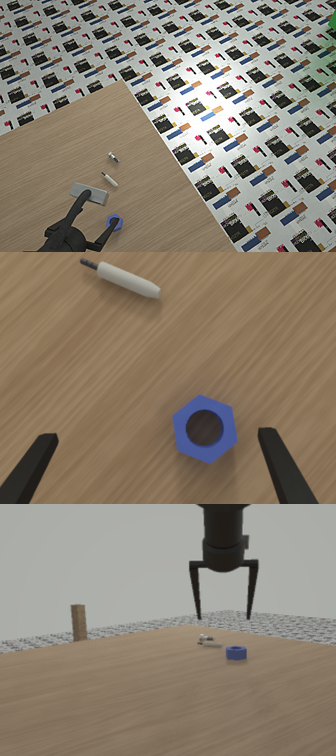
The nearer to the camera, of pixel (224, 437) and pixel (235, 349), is pixel (224, 437).
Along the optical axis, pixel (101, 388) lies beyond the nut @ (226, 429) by three centimetres.
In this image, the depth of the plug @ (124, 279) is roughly eighteen centimetres.
